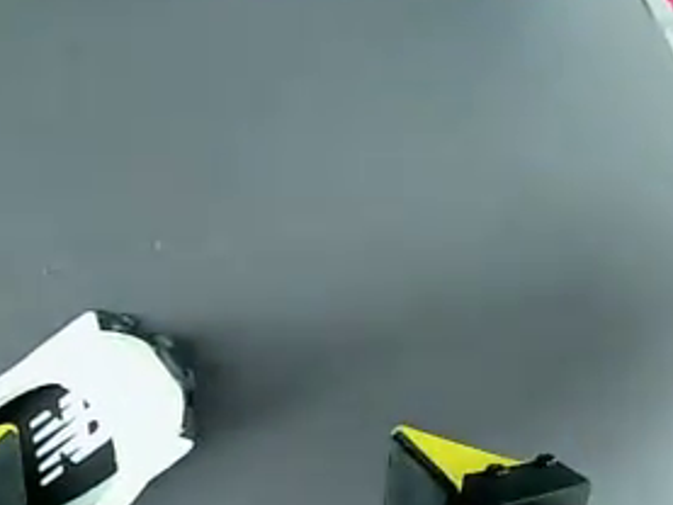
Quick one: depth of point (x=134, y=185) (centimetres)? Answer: 27.0 cm
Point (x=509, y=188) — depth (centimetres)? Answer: 36.9 cm
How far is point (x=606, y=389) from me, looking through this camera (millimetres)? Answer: 382 mm
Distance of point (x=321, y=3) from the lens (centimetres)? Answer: 34.0 cm
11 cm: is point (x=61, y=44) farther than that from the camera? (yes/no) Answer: Yes
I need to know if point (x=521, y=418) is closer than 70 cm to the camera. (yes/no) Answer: Yes
